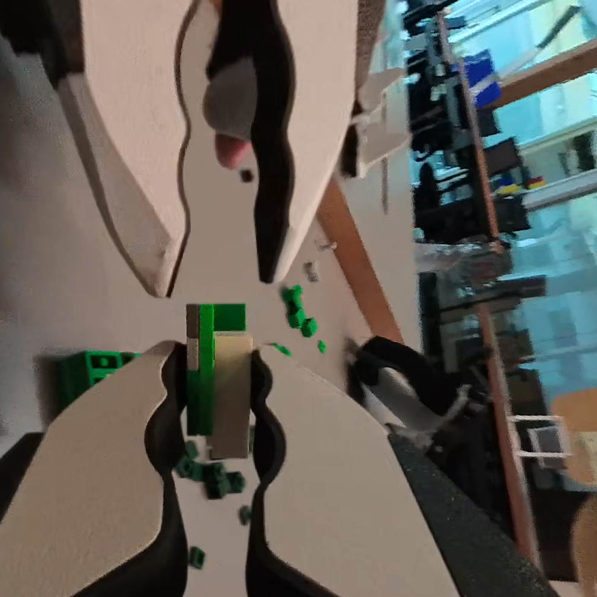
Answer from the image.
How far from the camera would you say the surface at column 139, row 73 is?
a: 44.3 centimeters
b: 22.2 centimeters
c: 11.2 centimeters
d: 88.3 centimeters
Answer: c
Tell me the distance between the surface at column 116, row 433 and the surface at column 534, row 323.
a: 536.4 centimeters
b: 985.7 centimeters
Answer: a
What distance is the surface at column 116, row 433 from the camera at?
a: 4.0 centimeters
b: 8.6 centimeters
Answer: b
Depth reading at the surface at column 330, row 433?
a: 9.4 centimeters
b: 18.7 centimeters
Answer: a
